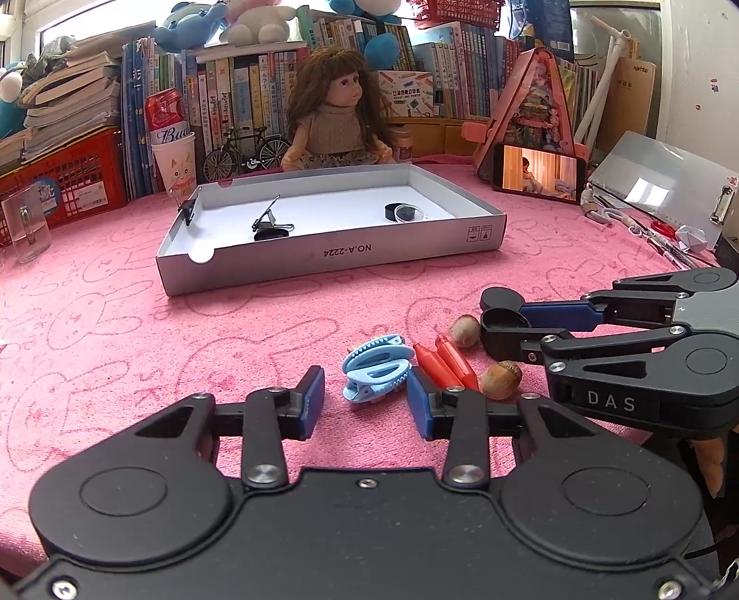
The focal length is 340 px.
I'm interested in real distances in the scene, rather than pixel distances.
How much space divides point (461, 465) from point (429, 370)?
0.116 metres

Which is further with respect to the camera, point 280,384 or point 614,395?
point 280,384

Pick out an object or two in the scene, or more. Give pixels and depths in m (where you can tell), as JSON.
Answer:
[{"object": "blue hair clip", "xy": [377, 368], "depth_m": 0.170}, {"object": "red crate", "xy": [60, 185]}, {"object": "smartphone", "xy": [538, 173], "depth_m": 0.482}, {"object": "doll", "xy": [340, 120], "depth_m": 0.521}, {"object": "clipboard", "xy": [665, 189]}, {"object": "clear glass", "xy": [26, 222]}]

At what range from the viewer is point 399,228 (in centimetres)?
27.3

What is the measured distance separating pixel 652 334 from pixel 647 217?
0.531m

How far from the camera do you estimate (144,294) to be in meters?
0.249

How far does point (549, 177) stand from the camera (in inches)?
18.89

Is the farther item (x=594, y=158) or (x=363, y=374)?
(x=594, y=158)

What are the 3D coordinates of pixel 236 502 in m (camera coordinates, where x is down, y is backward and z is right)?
(0.038, -0.051, -0.024)

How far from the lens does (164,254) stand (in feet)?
0.808

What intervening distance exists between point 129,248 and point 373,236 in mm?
294

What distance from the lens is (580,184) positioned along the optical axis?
47.1 cm

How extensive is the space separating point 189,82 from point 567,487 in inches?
27.70

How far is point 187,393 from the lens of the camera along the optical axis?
167mm

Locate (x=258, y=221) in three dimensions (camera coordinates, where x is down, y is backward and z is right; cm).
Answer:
(-7.1, -33.3, -11.1)

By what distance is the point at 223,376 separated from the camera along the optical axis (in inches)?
7.08

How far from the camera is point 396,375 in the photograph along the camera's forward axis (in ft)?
0.539

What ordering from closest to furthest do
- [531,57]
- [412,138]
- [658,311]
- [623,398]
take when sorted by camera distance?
[623,398] → [658,311] → [531,57] → [412,138]
